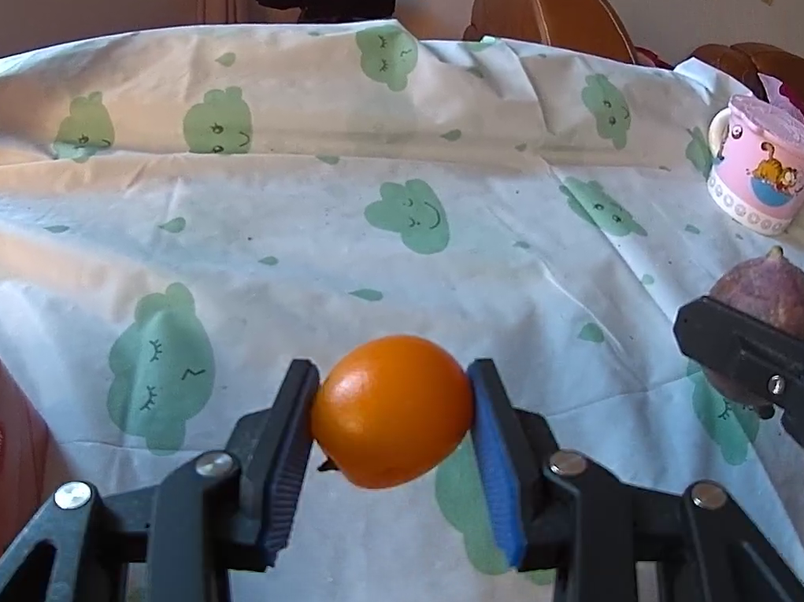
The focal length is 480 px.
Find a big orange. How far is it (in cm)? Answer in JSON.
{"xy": [394, 407], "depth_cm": 9.7}
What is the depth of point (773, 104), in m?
1.627
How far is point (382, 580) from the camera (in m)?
0.116
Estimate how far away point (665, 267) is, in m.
0.244
